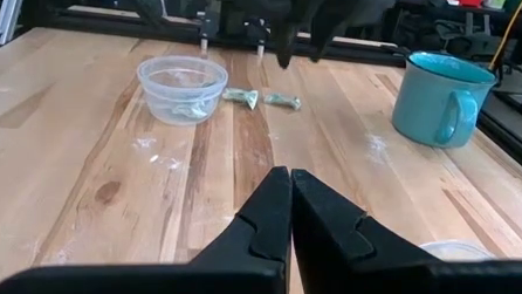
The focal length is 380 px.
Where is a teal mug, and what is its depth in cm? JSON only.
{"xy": [445, 98], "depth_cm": 44.9}
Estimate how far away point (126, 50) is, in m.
0.64
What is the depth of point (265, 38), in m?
0.74
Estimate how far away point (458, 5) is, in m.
2.36
